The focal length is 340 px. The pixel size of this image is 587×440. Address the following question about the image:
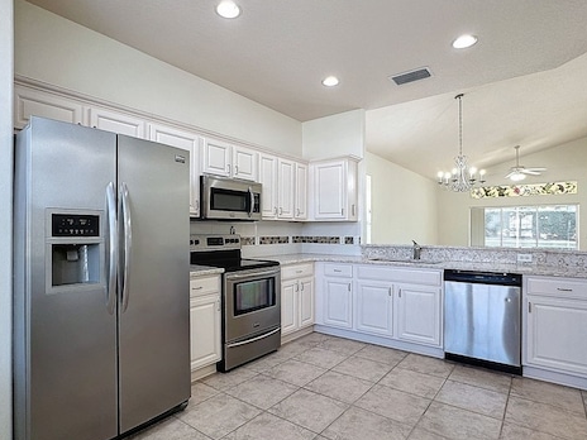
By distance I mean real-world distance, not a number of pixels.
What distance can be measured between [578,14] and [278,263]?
3058 millimetres

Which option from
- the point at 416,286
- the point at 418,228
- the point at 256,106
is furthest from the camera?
the point at 418,228

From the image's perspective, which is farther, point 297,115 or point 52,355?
point 297,115

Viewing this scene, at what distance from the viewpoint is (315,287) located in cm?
407

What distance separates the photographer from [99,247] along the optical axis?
1.83 meters

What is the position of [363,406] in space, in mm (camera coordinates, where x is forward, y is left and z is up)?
(2355, -491, -1326)

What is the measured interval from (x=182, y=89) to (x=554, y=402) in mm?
4036

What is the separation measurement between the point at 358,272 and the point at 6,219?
311 centimetres

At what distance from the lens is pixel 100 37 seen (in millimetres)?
2686

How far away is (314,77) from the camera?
3.49 metres

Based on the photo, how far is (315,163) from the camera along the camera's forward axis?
4.47 metres

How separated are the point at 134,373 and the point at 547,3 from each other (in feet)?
11.9

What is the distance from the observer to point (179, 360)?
2204 millimetres

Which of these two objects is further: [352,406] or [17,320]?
[352,406]

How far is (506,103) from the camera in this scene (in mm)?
5549

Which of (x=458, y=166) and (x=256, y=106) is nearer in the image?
(x=256, y=106)

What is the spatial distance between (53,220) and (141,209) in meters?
0.46

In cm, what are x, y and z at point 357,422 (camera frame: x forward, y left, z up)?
(215, -41, -132)

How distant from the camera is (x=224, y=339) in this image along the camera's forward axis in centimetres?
287

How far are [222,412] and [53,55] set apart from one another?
9.21ft

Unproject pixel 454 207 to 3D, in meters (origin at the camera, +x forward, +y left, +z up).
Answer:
(11.28, -5.25, 0.36)

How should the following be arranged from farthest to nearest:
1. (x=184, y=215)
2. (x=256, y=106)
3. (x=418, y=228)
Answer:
(x=418, y=228) > (x=256, y=106) > (x=184, y=215)

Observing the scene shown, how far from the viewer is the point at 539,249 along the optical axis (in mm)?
3218
